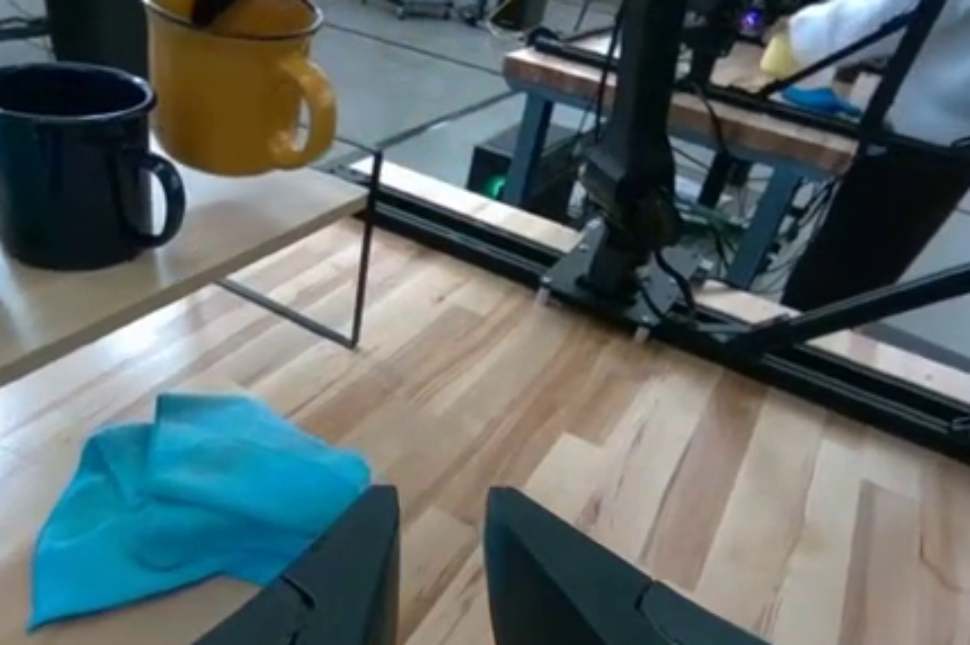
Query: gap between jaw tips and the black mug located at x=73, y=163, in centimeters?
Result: 34.7 cm.
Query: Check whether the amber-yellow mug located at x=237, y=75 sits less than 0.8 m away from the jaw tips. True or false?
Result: True.
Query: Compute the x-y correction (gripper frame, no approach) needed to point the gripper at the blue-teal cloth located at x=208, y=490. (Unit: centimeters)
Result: 11.6 cm to the left; 14.4 cm down.
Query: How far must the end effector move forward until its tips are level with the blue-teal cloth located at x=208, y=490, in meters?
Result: 0.290 m.
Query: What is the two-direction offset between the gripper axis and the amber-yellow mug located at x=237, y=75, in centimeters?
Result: 9.9 cm to the left; 8.7 cm up.
